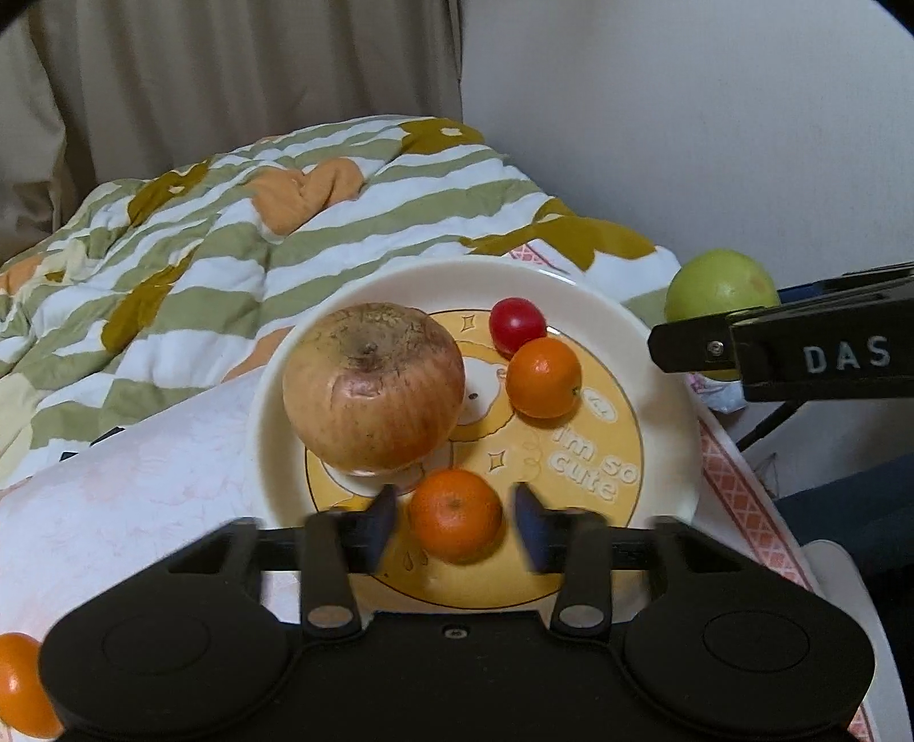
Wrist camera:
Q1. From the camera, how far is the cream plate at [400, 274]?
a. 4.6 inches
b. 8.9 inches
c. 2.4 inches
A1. b.

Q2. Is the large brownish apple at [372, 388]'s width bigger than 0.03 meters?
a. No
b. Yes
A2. b.

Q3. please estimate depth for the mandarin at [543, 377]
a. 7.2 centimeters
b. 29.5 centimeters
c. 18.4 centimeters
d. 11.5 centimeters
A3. c.

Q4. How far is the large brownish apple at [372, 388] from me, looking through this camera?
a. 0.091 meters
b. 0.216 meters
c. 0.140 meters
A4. c.

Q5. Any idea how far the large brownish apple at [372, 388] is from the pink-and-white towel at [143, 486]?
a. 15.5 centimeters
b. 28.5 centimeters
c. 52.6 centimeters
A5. a.

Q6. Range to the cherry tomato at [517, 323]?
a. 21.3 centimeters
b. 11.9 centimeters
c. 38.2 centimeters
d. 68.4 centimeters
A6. a.

